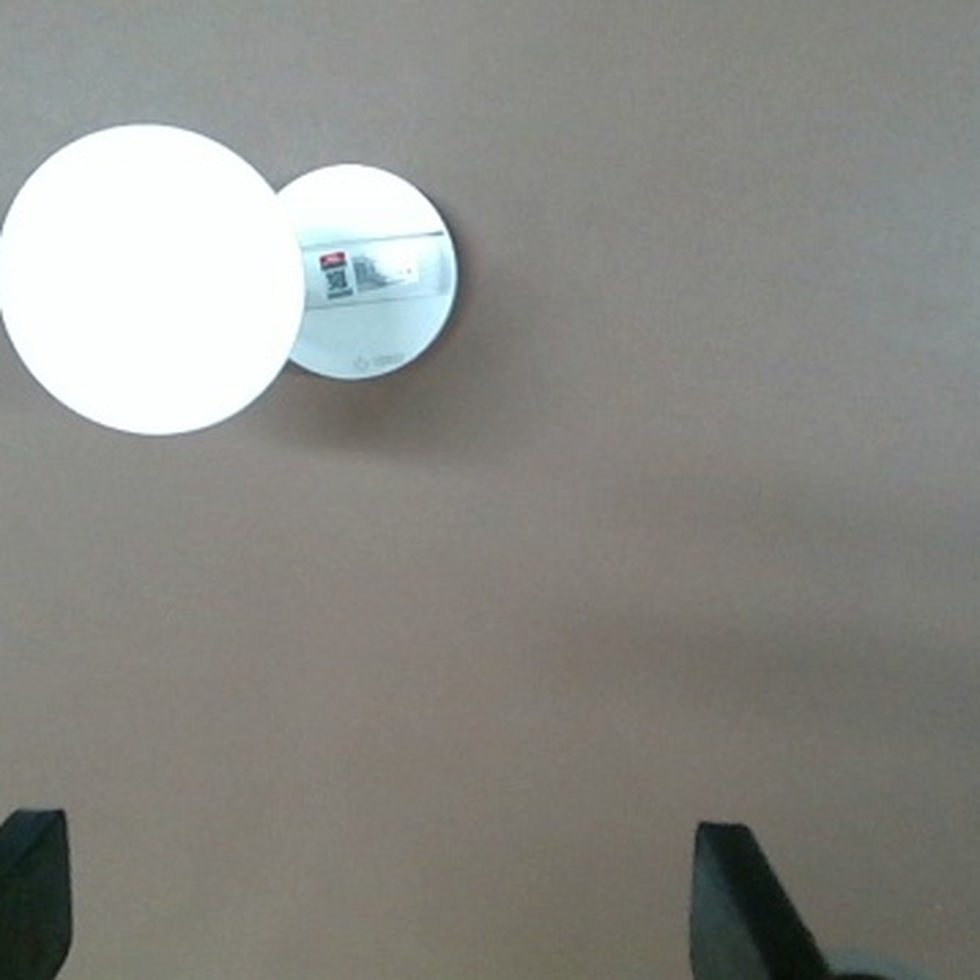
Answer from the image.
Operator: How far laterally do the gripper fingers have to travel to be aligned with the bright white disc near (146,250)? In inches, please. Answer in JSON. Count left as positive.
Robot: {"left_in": 4.1}
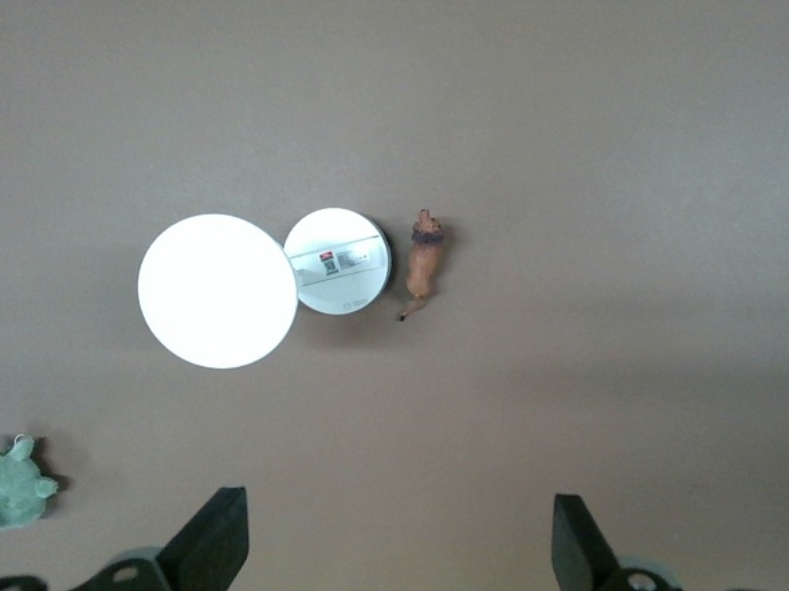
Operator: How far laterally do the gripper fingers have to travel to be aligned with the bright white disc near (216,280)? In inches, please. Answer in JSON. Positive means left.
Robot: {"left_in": 6.0}
